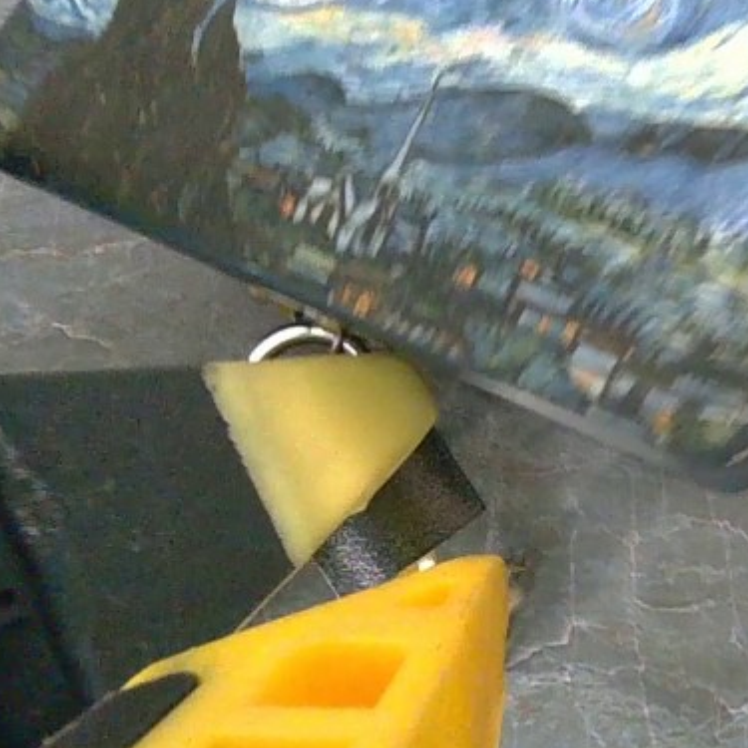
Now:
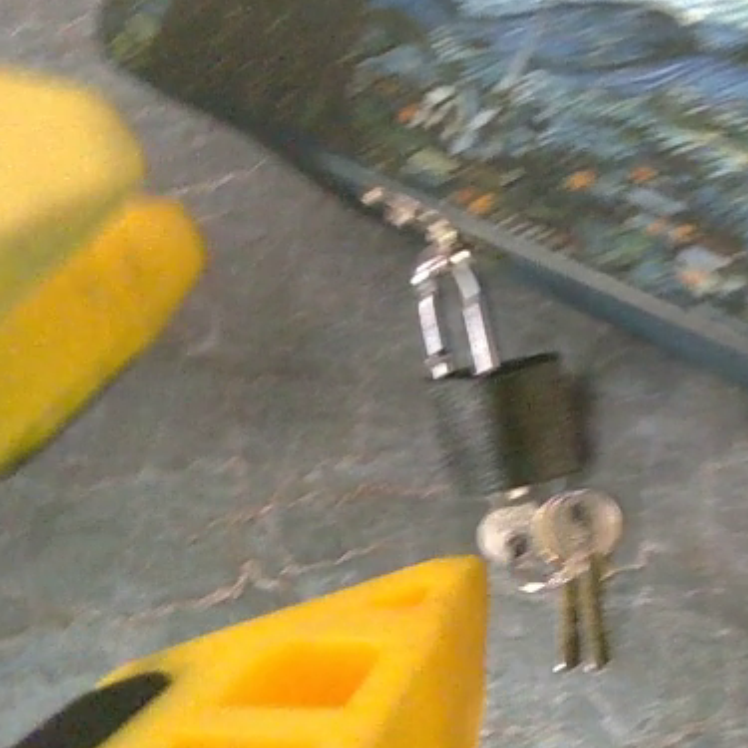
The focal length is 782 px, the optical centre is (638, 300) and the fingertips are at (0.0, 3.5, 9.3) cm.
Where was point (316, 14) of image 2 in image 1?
[193, 101]
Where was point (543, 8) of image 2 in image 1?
[428, 96]
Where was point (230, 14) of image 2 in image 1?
[101, 100]
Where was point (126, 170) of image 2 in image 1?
out of view
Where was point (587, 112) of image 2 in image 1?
[473, 205]
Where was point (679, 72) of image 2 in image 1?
[565, 162]
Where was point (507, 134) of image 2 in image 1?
[392, 228]
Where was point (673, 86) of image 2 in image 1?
[559, 176]
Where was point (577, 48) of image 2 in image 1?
[462, 137]
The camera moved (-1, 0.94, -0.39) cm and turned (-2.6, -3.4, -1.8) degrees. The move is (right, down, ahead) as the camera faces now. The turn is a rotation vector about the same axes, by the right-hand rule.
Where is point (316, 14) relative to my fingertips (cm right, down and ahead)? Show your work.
In image 1: (193, 101)
Lens distortion: small
Corrected for the turn = (193, 101) rotated by (2.6, 3.4, 1.8) degrees = (254, 57)
Disparity in x = 254 − 316 = -62 px
Pixels from centre = 254 − 638 = -384 px
Depth = (focal length × move right − pixels from centre × move ahead) ÷ disparity = (782 × (-1) − (-384) × (-0.39)) ÷ (-62) = (-782 − 149.76) ÷ (-62) = -931.76 ÷ (-62) = 15.0 cm
Right of the camera = (x − centre x) × depth ÷ focal length = (316 − 638) × 15.0 ÷ 782 = -6.2 cm
Down from the camera = (y − centre y) × depth ÷ focal length = (14 − 300) × 15.0 ÷ 782 = -5.5 cm
From the fingertips = (right, down, depth) − fingertips = (-6.2, -5.5, 15.0) − (0.0, 3.5, 9.3) = (-6.2, -9.0, 5.7) cm
Between the fingers? no
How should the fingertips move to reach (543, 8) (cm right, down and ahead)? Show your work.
In image 1: (428, 96)
Lens distortion: small
Corrected for the turn = (428, 96) rotated by (2.6, 3.4, 1.8) degrees = (482, 55)
Disparity in x = 482 − 543 = -61 px
Pixels from centre = 482 − 638 = -156 px
Depth = (focal length × move right − pixels from centre × move ahead) ÷ disparity = (782 × (-1) − (-156) × (-0.39)) ÷ (-61) = (-782 − 60.84) ÷ (-61) = -842.84 ÷ (-61) = 13.8 cm
Right of the camera = (x − centre x) × depth ÷ focal length = (543 − 638) × 13.8 ÷ 782 = -1.7 cm
Down from the camera = (y − centre y) × depth ÷ focal length = (8 − 300) × 13.8 ÷ 782 = -5.2 cm
From the fingertips = (right, down, depth) − fingertips = (-1.7, -5.2, 13.8) − (0.0, 3.5, 9.3) = (-1.7, -8.7, 4.5) cm
Between the fingers? no
